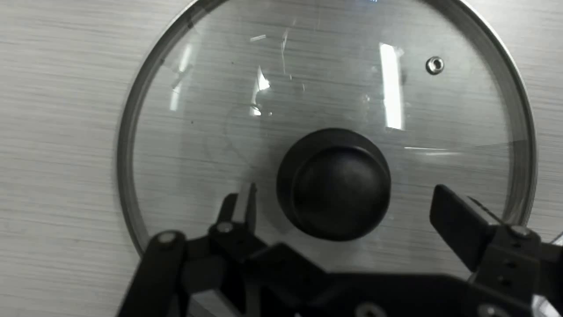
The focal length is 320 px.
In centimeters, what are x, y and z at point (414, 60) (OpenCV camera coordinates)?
(7.9, -5.9, 19.2)

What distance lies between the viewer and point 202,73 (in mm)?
193

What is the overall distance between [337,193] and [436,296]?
0.208 ft

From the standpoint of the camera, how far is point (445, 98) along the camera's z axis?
0.641 feet

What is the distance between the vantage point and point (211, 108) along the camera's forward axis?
0.642 feet

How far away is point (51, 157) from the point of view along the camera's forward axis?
0.653 feet

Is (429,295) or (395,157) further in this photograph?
(395,157)

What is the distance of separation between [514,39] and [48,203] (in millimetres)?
301

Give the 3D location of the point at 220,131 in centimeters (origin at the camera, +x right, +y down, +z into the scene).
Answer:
(-3.8, -1.7, 19.7)

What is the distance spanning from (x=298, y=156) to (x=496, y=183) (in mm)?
136

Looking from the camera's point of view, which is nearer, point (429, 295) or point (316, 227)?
point (429, 295)

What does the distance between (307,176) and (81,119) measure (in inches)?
5.77

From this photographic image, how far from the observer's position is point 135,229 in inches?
8.01

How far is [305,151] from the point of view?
153 millimetres

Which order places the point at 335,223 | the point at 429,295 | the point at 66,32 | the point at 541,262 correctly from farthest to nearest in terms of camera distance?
the point at 66,32
the point at 335,223
the point at 541,262
the point at 429,295

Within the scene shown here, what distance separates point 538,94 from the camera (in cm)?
19.6

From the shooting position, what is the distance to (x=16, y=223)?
0.669 ft

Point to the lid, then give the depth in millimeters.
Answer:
(327, 143), 150 millimeters
